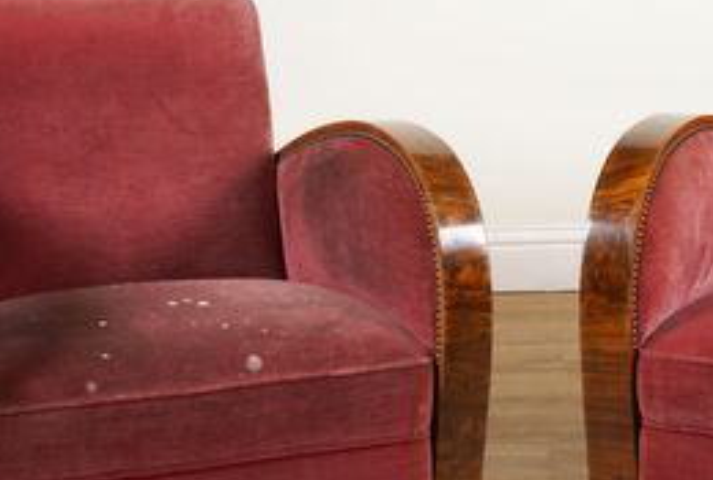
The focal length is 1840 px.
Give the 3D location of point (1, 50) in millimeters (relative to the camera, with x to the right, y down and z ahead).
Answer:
(-512, -274, 2724)

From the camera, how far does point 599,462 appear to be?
2.47 metres

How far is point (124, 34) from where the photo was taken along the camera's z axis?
9.17 ft

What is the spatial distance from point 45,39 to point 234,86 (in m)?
0.29

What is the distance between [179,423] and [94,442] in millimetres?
104

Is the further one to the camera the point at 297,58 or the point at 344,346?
the point at 297,58

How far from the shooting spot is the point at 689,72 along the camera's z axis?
4.45m

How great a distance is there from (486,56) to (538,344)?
2.78ft

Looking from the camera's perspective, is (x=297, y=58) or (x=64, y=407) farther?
(x=297, y=58)

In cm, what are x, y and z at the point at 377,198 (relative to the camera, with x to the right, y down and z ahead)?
(3, -6, 253)

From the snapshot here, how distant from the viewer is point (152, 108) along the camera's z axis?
9.12ft

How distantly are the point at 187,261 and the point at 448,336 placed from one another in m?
0.55

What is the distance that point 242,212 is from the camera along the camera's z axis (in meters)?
2.79

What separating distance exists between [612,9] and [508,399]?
131 centimetres

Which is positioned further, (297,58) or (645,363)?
(297,58)

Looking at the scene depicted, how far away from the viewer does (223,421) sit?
2277 millimetres

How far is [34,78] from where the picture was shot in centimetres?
273

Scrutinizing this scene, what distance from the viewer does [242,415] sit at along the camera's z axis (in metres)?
2.28

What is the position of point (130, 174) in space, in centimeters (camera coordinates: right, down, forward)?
(-33, -10, 275)

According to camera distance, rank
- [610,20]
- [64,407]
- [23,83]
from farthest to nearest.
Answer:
[610,20]
[23,83]
[64,407]

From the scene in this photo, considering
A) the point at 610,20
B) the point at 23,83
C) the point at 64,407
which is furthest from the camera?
the point at 610,20

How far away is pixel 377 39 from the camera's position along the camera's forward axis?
4477 millimetres

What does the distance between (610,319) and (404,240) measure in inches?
11.6
